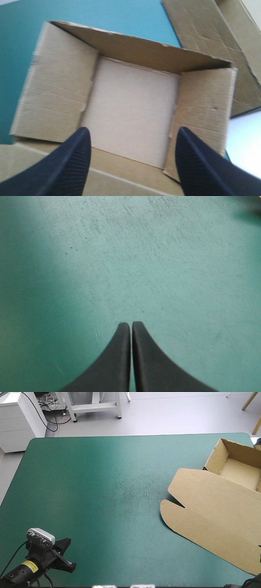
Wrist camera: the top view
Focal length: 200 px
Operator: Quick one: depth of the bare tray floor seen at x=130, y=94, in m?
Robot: That's 0.382 m.
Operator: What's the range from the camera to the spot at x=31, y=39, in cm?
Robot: It's about 42.0 cm away.
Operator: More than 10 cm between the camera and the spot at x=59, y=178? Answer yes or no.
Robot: No.
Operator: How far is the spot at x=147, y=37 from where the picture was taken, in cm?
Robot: I'd say 42.5 cm.
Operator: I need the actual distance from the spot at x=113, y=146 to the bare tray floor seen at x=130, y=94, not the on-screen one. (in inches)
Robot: 4.0 in
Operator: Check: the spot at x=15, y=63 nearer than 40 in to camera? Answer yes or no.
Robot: Yes.
